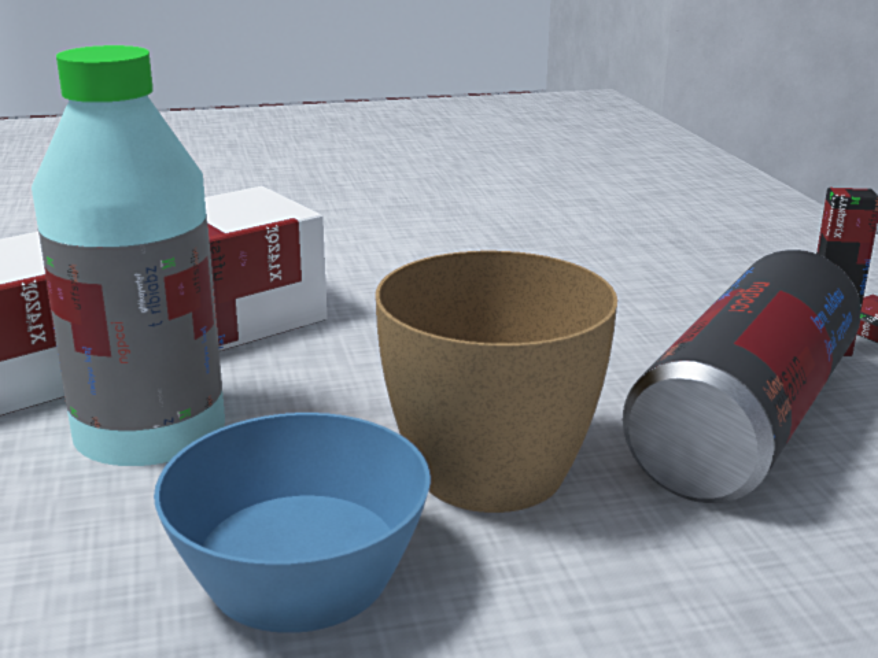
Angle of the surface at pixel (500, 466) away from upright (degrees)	15
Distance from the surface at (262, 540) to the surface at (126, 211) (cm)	12
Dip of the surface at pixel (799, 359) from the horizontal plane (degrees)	53
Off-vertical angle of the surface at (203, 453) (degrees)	15
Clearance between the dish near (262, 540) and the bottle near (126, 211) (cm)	4
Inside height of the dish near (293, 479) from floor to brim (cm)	3
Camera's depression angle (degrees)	25
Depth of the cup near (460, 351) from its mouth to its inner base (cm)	6
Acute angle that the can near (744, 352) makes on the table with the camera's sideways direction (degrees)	58
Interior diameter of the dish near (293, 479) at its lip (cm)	8
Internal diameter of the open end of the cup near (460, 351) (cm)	8
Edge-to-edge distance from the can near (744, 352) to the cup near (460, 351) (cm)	1
